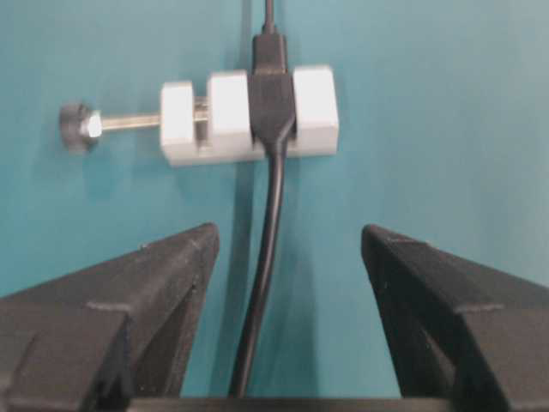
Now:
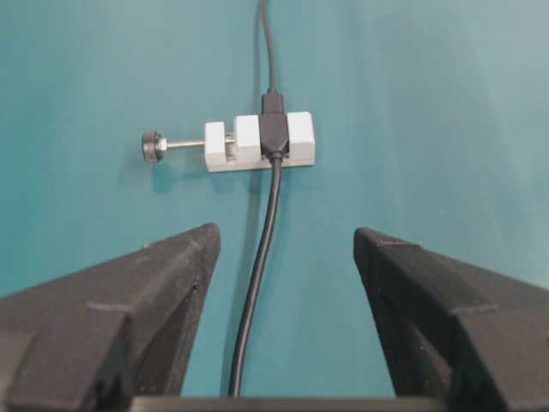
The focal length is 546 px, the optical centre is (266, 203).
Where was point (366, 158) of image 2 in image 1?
[415, 140]
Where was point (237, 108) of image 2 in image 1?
[215, 53]
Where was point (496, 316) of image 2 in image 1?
on the gripper
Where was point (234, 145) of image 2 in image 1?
[208, 126]
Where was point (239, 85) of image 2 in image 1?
[219, 14]
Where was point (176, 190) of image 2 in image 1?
[121, 193]
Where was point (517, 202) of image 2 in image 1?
out of view
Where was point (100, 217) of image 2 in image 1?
[5, 237]
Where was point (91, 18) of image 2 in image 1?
out of view
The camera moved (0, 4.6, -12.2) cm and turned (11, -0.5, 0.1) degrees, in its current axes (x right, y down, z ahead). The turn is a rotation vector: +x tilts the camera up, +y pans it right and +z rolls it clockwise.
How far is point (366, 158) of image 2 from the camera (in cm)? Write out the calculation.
Match in image 1: (415, 140)
Lens distortion: small
Corrected for the turn = (415, 140) rotated by (-11, 0.5, -0.1) degrees = (420, 245)
Parallax in y = 245 - 158 = 87 px
Pixels from centre = 245 - 203 = 42 px
Depth = (focal length · move down - pixels from centre · move ahead) / parallax = (546 · 4.6 - 42 · (-12.2)) / 87 = (2511.6 - (-512.4)) / 87 = 3024 / 87 = 34.8 cm
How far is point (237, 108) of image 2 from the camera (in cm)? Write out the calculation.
Match in image 1: (215, 53)
Lens distortion: small
Corrected for the turn = (215, 53) rotated by (-11, 0.5, -0.1) degrees = (221, 162)
Parallax in y = 162 - 108 = 54 px
Pixels from centre = 162 - 203 = -41 px
Depth = (focal length · move down - pixels from centre · move ahead) / parallax = (546 · 4.6 - (-41) · (-12.2)) / 54 = (2511.6 - 500.2) / 54 = 2011.4 / 54 = 37.2 cm
